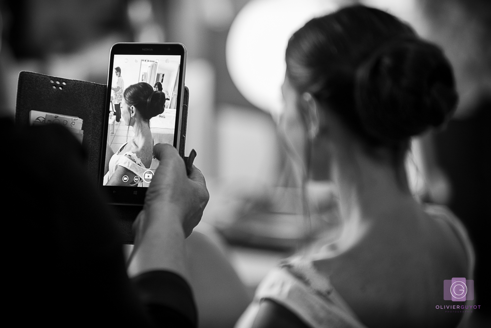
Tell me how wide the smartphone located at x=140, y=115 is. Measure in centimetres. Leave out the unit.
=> 8.0
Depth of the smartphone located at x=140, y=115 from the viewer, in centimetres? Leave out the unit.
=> 66.3
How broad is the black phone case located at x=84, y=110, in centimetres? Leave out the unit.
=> 17.9
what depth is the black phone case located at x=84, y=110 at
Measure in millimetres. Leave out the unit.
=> 674
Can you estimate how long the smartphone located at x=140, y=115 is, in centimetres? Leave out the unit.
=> 16.1
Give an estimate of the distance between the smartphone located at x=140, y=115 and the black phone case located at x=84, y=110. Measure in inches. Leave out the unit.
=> 2.3
